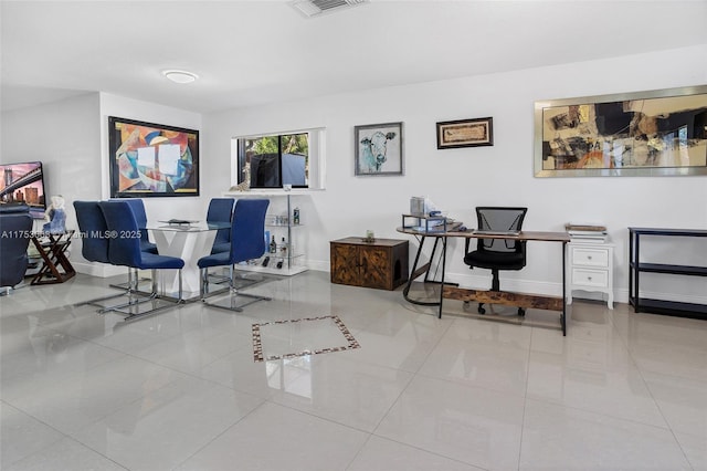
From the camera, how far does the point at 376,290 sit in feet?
15.9

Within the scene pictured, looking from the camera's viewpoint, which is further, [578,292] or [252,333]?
[578,292]

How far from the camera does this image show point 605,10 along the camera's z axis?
310cm

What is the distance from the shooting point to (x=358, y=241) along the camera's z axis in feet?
17.0

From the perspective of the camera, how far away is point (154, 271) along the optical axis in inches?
171

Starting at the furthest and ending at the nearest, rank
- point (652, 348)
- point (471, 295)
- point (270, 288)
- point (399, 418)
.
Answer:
1. point (270, 288)
2. point (471, 295)
3. point (652, 348)
4. point (399, 418)

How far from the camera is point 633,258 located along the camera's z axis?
404cm

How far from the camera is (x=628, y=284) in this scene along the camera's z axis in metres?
4.18

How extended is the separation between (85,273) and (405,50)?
18.0ft

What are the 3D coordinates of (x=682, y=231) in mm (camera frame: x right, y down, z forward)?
(3060, -36, 3688)

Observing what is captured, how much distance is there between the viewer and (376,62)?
4281 millimetres

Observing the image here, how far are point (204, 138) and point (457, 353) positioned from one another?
5901 millimetres

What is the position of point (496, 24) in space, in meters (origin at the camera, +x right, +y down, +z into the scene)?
(1.21, -1.78, 3.34)

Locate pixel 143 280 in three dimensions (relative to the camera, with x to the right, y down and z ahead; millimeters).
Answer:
(-2879, 612, 5418)

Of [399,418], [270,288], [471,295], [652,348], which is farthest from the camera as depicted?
[270,288]

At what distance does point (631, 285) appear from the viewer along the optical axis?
411 cm

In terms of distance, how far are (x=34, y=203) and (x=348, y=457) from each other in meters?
7.23

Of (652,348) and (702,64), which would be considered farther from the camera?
(702,64)

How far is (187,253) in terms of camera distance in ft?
14.0

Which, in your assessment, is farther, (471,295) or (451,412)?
(471,295)

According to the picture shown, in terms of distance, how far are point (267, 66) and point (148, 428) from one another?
12.3 ft

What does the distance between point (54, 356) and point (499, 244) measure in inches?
155

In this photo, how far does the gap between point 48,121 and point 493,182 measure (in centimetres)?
670
